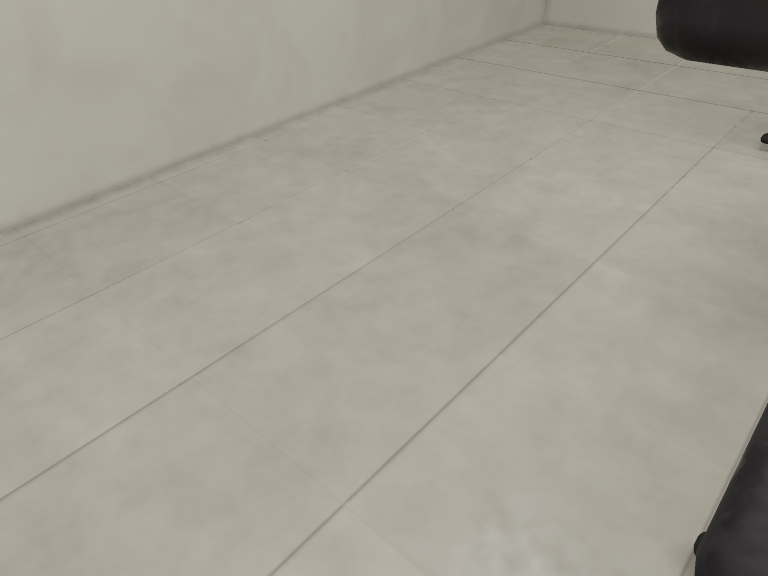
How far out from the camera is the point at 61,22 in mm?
2144

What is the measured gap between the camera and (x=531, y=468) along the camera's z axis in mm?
1285

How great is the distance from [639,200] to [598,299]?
714mm

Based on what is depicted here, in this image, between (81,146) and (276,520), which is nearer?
(276,520)

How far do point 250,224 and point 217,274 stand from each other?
342mm

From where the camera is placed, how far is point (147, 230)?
2232 mm

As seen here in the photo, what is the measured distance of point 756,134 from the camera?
8.926ft

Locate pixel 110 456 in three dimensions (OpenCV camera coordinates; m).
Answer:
(-0.657, 0.405, 1.363)

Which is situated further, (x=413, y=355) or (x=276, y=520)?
(x=413, y=355)

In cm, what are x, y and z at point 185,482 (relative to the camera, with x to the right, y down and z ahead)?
(-45.3, 44.4, 129.5)

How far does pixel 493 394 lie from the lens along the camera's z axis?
1.47 meters

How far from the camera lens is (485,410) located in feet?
4.68

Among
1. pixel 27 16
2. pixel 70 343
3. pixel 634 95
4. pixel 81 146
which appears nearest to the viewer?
pixel 70 343

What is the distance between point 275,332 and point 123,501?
61.3 centimetres

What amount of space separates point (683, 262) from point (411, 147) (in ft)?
4.50

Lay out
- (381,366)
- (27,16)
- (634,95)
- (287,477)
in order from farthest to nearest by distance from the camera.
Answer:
(634,95), (27,16), (381,366), (287,477)

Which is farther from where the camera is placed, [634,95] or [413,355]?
[634,95]

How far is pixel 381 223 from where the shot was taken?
7.207 feet

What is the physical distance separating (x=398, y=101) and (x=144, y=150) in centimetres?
147.0

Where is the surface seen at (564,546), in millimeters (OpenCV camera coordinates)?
(362, 518, 1136)

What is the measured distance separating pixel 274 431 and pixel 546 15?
4471 mm

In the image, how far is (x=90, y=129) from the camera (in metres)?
2.37

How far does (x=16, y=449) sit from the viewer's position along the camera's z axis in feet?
4.57
